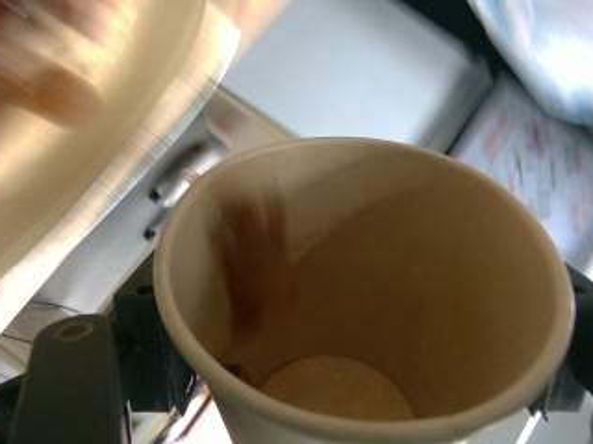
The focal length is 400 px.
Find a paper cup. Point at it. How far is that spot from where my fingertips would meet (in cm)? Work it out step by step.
Where the fingertips would meet: at (338, 245), depth ~ 11.2 cm
Paper cup: at (406, 269), depth ~ 12.7 cm
Ahead = object depth - fingertip depth = 12.7 - 11.2 = 1.5 cm
Right of the fingertips ~ 2.3 cm
Down from the fingertips ~ 0.8 cm
Straight-line distance = sqrt(ahead**2 + right**2 + down**2) = sqrt(1.5**2 + 2.3**2 + 0.8**2) = 2.9 cm
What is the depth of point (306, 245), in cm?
13.3
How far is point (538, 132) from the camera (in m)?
1.483
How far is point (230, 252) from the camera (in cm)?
10.4
